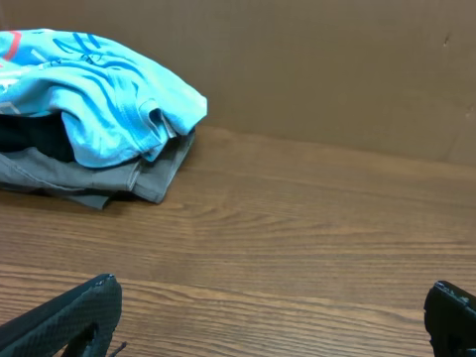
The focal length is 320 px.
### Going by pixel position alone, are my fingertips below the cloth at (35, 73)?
Yes.

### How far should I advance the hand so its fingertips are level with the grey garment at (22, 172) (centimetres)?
Still 22.4 cm.

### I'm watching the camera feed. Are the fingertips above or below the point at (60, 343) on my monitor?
In the shot, the fingertips are above the point at (60, 343).

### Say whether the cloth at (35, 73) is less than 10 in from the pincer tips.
no

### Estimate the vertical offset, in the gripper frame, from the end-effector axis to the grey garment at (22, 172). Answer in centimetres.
Move 6.4 cm down.

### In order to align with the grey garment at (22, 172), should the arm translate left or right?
Left!

